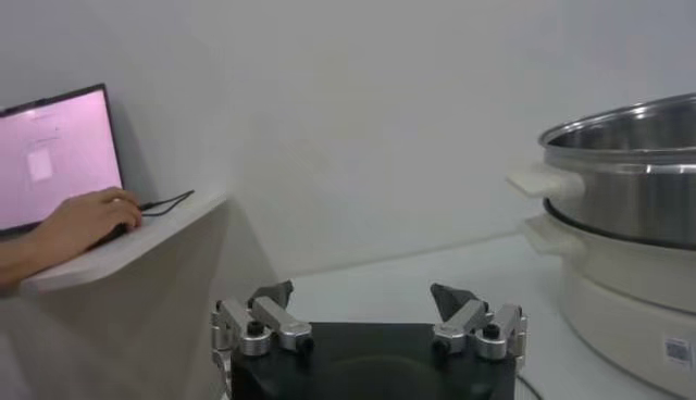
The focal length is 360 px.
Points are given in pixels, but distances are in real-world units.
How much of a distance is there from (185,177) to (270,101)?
0.769ft

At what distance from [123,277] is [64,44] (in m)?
0.482

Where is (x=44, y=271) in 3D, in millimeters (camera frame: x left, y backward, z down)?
(366, -424, 83)

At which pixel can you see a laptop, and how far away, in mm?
[54,158], 687 mm

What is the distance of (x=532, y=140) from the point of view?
2.072 ft

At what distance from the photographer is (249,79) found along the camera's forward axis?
2.137 feet

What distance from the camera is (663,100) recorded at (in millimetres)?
425

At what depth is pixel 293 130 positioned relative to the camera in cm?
66.7

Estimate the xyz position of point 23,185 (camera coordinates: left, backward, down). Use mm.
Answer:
(647, -702, -32)

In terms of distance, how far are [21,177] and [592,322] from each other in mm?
973

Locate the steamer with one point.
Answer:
(631, 185)

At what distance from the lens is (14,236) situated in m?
0.712

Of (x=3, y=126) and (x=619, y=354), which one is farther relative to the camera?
(x=3, y=126)

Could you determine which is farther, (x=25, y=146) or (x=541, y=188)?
(x=25, y=146)

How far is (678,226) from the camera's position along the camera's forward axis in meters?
0.257

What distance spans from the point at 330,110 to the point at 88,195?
15.49 inches

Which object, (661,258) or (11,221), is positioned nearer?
(661,258)

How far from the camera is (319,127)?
0.660m

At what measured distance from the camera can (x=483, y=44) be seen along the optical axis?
59.6 cm
